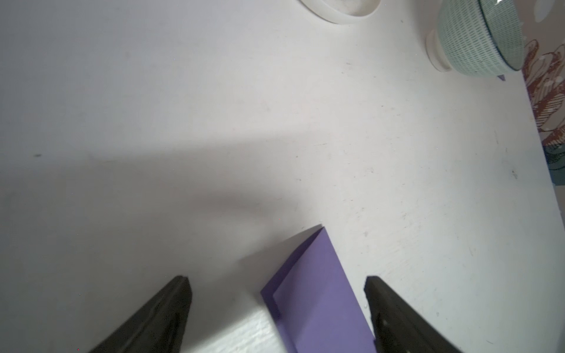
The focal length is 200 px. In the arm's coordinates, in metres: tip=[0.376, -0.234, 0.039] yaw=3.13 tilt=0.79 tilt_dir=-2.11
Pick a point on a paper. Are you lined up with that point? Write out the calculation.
Paper: at (309, 297)
Where the gripper would land if lowered straight down: (259, 271)
Offset right in the picture ≈ 0.034 m
Offset up in the picture ≈ -0.019 m
Picture right, in the arm's axes = (cos(yaw), sin(yaw)) = (cos(3.13), sin(3.13)) = (-1.000, 0.012)
Picture up, in the arm's axes = (-sin(yaw), cos(yaw)) = (-0.012, -1.000)
Move = offset right × picture right + offset up × picture up = 0.034 × (-1.000, 0.012) + (-0.019) × (-0.012, -1.000) = (-0.034, 0.019) m
New position = tip + move = (0.376, -0.234) + (-0.034, 0.019) = (0.342, -0.215) m
Distance to move = √((-0.034)² + 0.019²) = 0.039 m
Lined up (within 0.02 m)? 0.039 ≥ 0.02, so no
